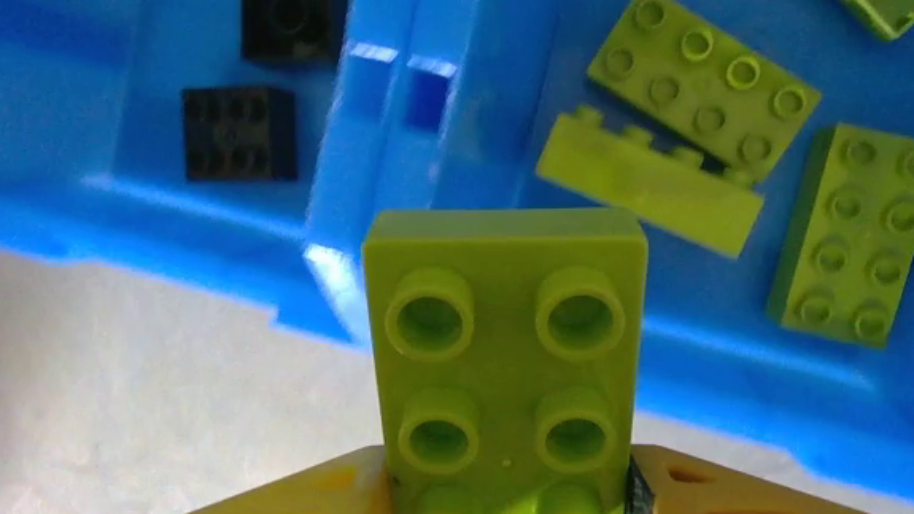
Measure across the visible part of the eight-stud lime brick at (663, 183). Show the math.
Real span ≈ 6.3 cm
Opposite edges: (551, 135), (754, 222)
Apparent span = √((754 − 551)² + (222 − 135)²) = 221 px
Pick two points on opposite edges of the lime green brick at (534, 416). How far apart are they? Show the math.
Real span ≈ 3.2 cm
Opposite edges: (382, 416), (631, 416)
Apparent span = 631 − 382 = 249 px
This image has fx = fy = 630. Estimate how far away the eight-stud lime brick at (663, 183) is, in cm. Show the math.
Distance from the camera = focal length × real span ÷ apparent span = 630 × 6.3 ÷ 221 = 18.0 cm
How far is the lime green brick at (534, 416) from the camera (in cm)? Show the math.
Distance from the camera = focal length × real span ÷ apparent span = 630 × 3.2 ÷ 249 = 8.1 cm
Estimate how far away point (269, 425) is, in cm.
24.0
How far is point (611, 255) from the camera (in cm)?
7.2
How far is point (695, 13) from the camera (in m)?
0.202
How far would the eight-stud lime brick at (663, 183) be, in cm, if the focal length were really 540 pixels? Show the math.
Distance from the camera = focal length × real span ÷ apparent span = 540 × 6.3 ÷ 221 = 15.4 cm
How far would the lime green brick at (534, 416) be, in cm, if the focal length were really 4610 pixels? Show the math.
Distance from the camera = focal length × real span ÷ apparent span = 4610 × 3.2 ÷ 249 = 59.2 cm
